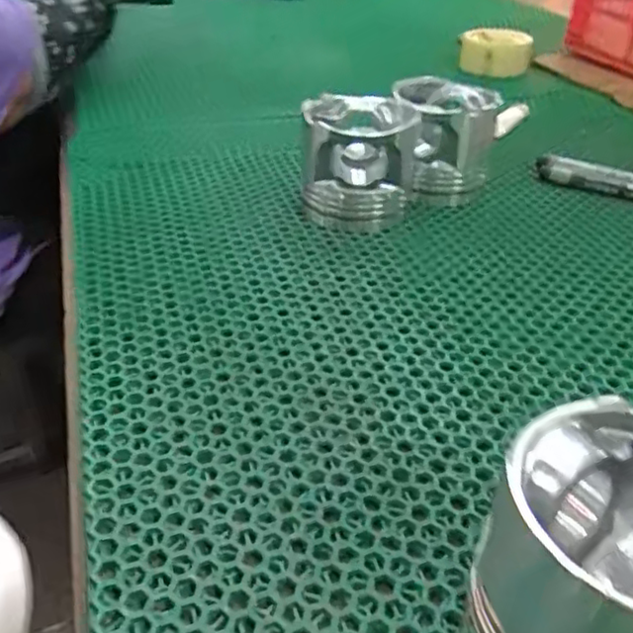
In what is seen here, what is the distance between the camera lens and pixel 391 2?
131.1cm

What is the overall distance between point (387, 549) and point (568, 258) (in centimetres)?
31.4

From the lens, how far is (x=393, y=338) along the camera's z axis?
1.386 feet

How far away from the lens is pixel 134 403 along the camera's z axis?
0.370 meters

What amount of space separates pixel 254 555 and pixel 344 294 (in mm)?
218

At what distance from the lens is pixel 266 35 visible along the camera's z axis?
51.22 inches

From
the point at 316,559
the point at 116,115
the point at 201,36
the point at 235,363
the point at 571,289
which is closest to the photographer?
the point at 316,559

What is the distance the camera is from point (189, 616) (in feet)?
0.889

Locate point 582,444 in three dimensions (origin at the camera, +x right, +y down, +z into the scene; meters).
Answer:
(0.101, 0.049, 0.244)

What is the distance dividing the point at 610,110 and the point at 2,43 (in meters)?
0.711

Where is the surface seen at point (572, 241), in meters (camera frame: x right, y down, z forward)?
(0.213, -0.062, 0.535)

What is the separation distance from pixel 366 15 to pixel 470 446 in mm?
1165

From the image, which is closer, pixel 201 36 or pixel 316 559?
pixel 316 559

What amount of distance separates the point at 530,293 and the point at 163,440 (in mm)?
283

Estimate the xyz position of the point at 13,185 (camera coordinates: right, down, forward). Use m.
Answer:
(-0.365, -0.158, 0.775)

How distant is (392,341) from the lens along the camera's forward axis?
42.0cm

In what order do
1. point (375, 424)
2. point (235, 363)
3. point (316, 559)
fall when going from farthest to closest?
point (235, 363), point (375, 424), point (316, 559)

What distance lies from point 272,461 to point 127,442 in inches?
3.12

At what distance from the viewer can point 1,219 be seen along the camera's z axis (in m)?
0.805

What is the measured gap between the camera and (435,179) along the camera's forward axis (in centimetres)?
56.6

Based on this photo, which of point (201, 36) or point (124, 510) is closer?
point (124, 510)

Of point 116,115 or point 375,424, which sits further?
point 116,115

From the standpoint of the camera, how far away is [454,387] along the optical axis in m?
0.385
